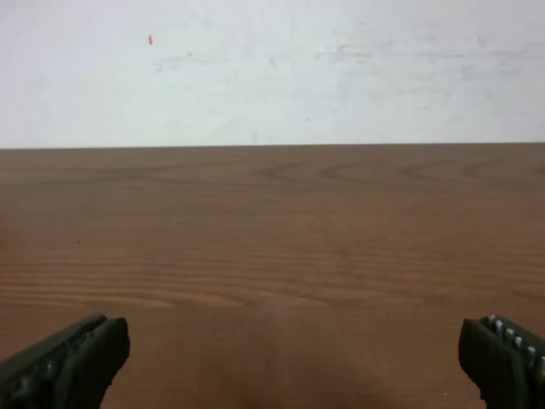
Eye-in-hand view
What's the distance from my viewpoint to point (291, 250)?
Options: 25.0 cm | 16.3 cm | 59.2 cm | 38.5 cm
38.5 cm
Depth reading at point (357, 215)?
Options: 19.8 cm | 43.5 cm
43.5 cm
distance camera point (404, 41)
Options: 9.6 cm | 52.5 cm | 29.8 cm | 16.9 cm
52.5 cm
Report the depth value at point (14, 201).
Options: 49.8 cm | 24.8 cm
49.8 cm
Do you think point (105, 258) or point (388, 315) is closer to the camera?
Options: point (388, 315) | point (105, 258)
point (388, 315)
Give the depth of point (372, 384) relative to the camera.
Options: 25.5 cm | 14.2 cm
25.5 cm
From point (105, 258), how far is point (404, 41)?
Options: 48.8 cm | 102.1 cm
48.8 cm
